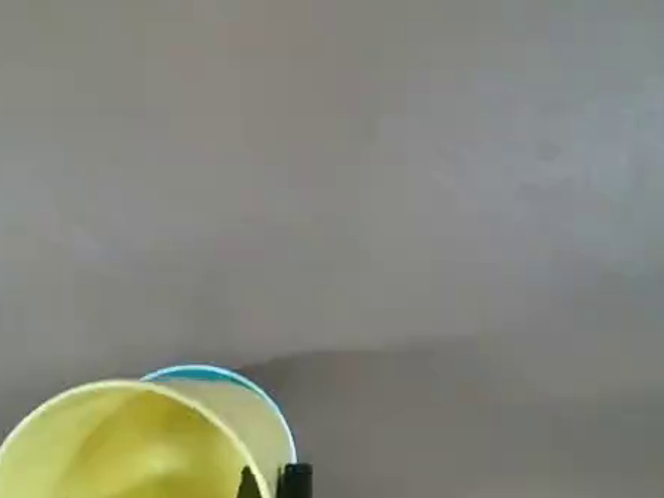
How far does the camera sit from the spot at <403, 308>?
About 0.280 m.
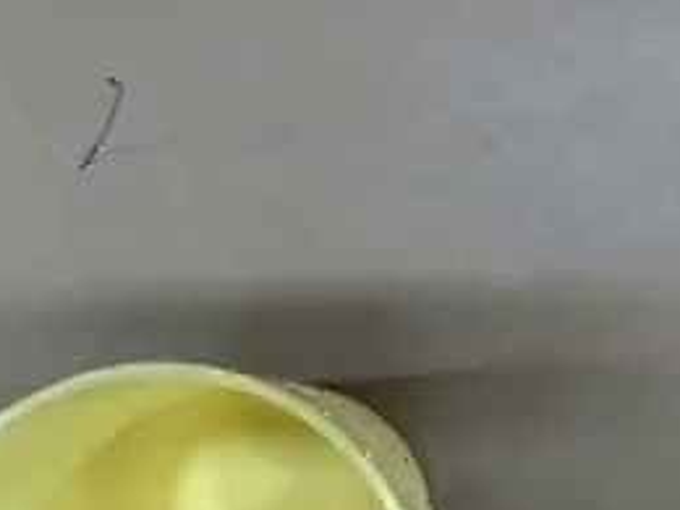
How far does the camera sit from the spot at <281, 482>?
About 0.219 m.
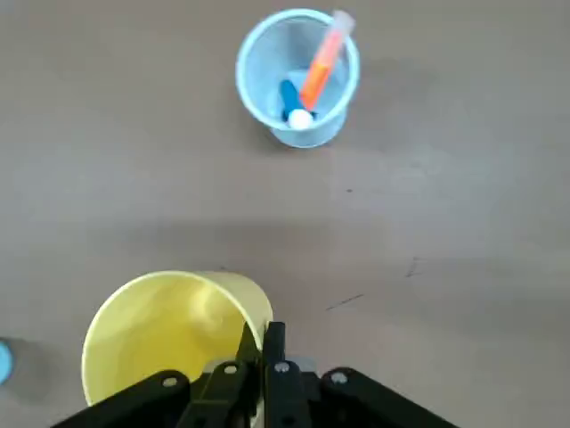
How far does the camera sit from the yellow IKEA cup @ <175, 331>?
About 0.198 m.
